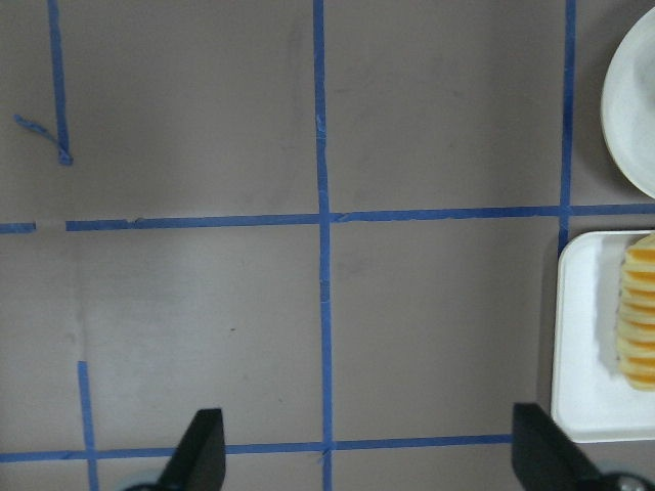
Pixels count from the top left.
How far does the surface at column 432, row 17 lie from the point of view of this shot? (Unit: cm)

Around 44.5 centimeters.

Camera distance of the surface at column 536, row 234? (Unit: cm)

Around 47.6 centimeters.

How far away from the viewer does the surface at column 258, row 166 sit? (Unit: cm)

Around 45.9 centimeters.

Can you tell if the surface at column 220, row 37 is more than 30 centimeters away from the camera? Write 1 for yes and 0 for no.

1

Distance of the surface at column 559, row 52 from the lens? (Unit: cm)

Around 45.2 centimeters.

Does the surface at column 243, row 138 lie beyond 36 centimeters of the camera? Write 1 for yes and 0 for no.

1

